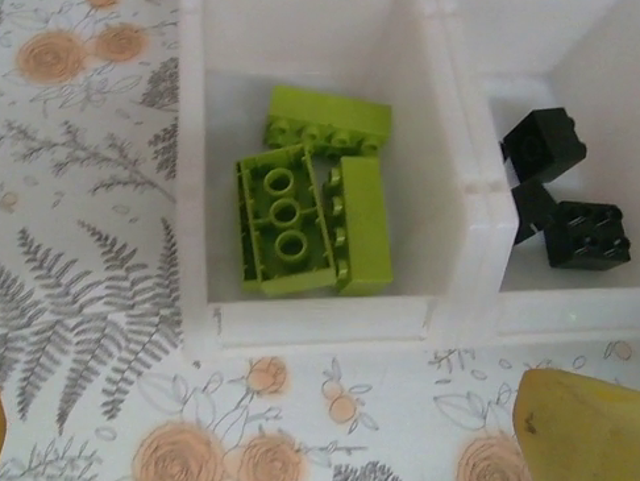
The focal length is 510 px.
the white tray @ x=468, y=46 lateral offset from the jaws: right 3.8 inches
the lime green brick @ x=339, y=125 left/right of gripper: right
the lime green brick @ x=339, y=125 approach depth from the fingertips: 7.4 inches
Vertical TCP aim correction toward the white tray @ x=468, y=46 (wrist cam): up
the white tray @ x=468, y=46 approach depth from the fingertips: 6.8 inches
